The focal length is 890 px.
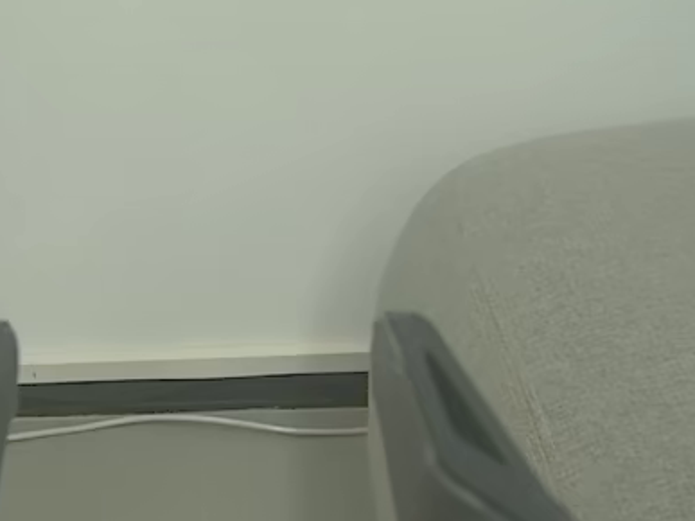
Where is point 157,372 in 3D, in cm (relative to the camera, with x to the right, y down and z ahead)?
(-17.7, 10.4, 80.5)

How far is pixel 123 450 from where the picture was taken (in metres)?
0.797

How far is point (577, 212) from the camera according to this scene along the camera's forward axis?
1.532 feet

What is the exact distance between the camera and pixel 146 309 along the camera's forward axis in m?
0.777

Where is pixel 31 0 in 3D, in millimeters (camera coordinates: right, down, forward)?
(-225, -186, 606)

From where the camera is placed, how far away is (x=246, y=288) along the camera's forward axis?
2.537 feet

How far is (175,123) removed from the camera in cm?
67.5

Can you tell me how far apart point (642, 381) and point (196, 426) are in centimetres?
53.8

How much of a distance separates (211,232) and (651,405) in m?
0.452

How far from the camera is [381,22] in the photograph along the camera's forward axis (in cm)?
64.7

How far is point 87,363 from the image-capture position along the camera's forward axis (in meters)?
0.804

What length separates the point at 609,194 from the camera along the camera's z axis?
472 millimetres

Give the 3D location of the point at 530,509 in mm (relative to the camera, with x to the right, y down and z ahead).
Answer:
(16, 22, 84)

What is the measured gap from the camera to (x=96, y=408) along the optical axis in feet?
2.710
